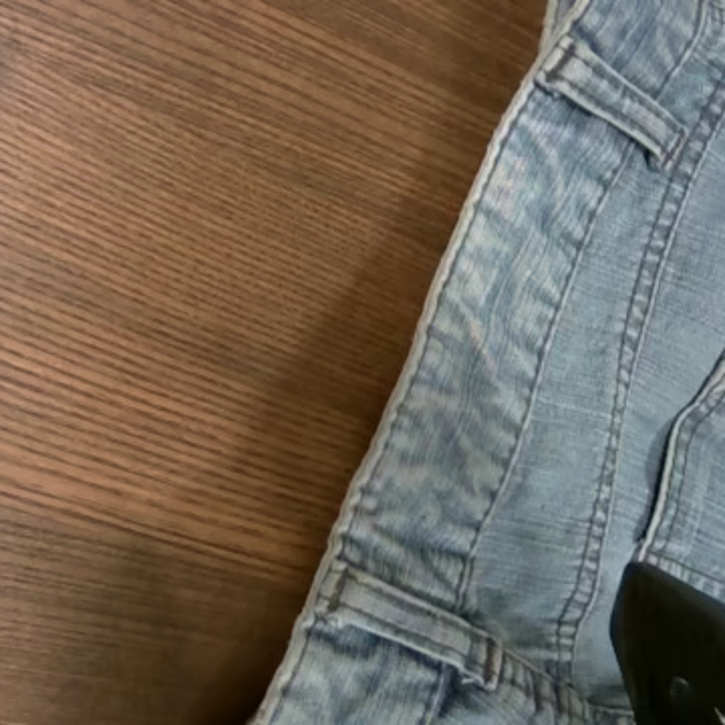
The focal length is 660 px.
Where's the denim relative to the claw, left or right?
Right
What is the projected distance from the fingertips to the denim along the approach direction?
11.1 centimetres
